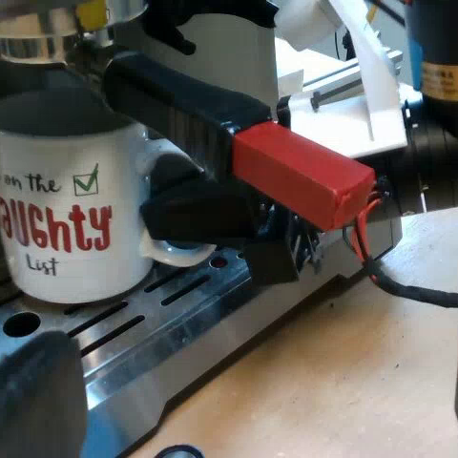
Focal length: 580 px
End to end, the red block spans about two inches.
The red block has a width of one inch.
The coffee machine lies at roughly fifteen inches from the camera.
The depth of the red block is seven inches.
